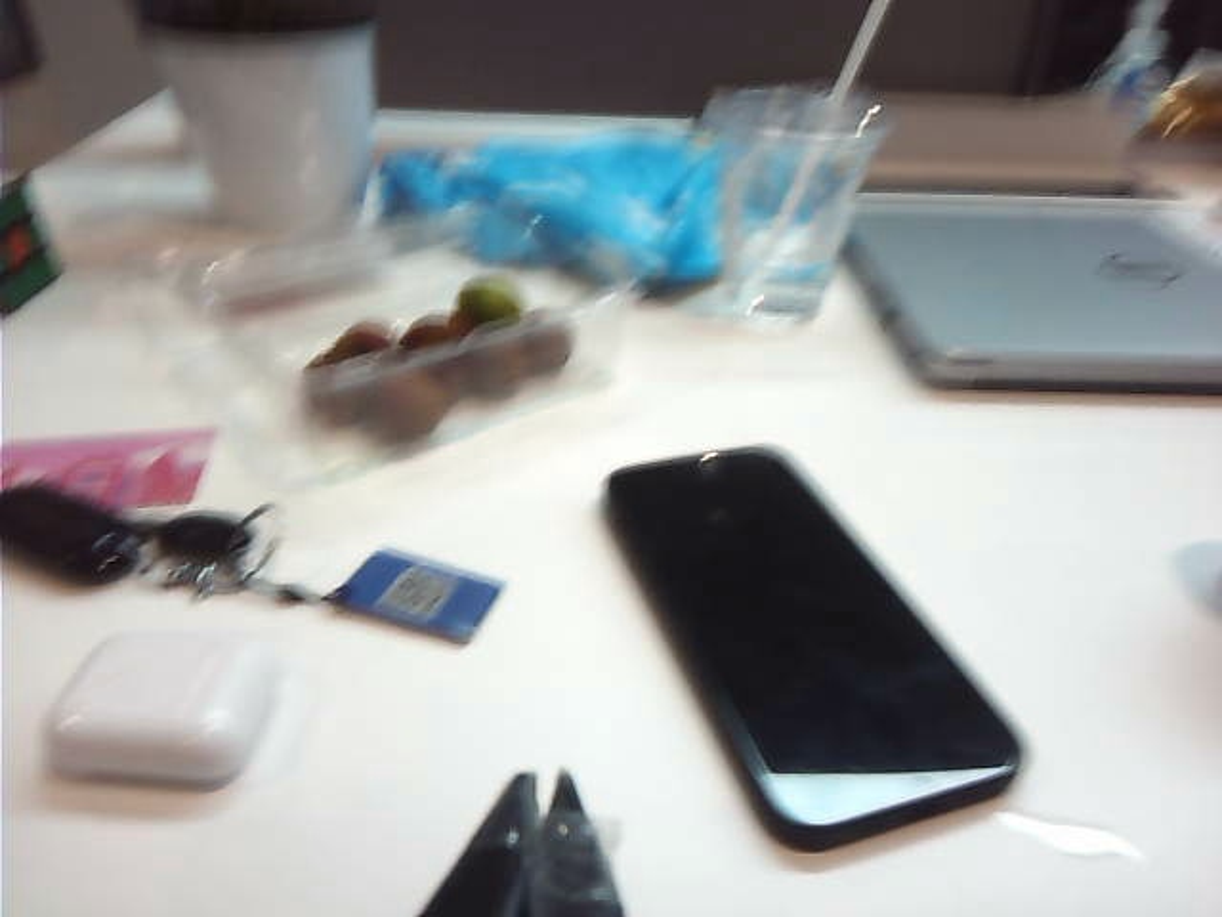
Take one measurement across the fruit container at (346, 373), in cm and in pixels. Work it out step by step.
True size ≈ 21.5 cm
Edges: (178, 378), (624, 313)
Size in the image = √((624 − 178)² + (378 − 313)²) = 451 px
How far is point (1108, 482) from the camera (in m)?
0.372
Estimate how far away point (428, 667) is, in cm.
27.4
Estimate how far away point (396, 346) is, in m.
0.397
